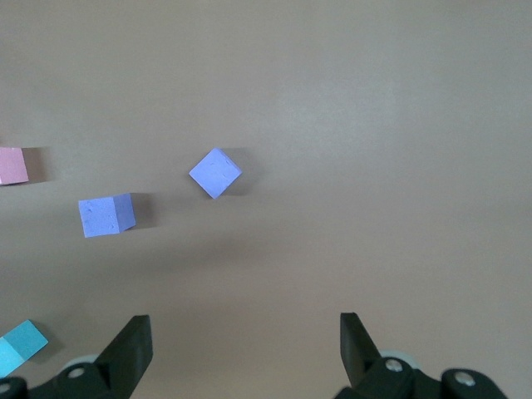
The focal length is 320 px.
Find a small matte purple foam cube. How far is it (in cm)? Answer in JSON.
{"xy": [214, 172], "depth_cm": 50.5}
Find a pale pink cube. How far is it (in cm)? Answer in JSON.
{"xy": [13, 172], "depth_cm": 54.0}
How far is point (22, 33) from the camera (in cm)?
53.7
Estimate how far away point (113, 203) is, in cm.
51.2
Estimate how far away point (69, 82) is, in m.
0.547
